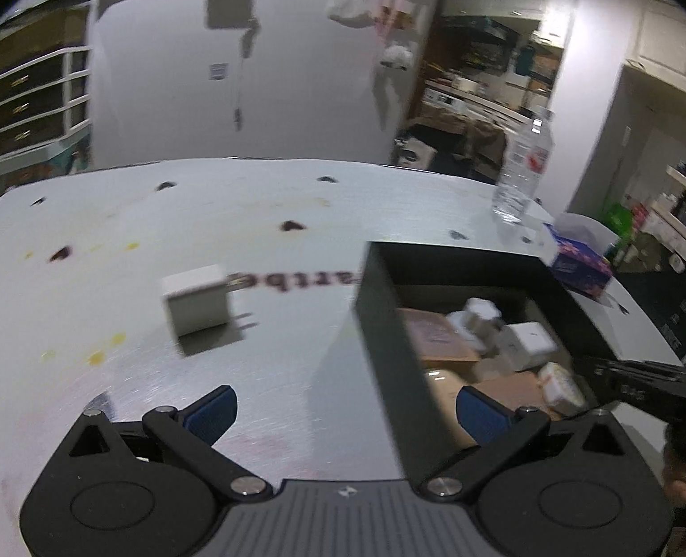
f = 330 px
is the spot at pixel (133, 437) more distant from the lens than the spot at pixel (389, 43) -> No
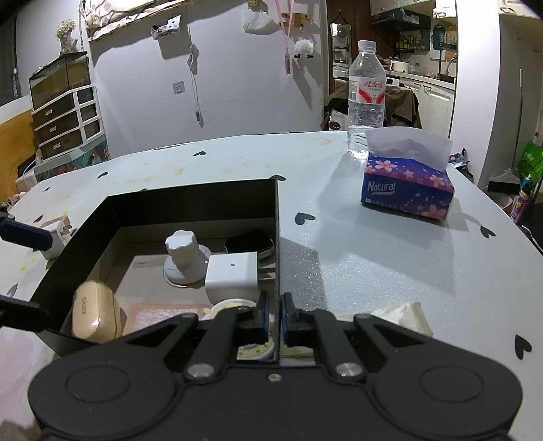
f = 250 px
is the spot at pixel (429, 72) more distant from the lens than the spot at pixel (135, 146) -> Yes
